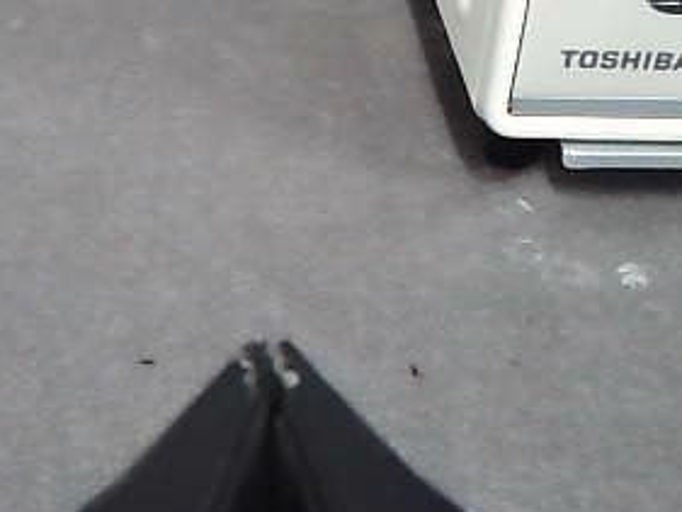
Query: What depth would a depth sensor at the camera report for pixel x=256, y=30?
1. 47 mm 2. 101 mm 3. 466 mm 4. 217 mm
Result: 3. 466 mm
Query: How far is pixel x=129, y=486 from me, looking through this camera?
1. 263 mm 2. 158 mm 3. 95 mm
Result: 3. 95 mm
Query: Say the depth of pixel x=564, y=166.
1. 581 mm 2. 369 mm
Result: 2. 369 mm
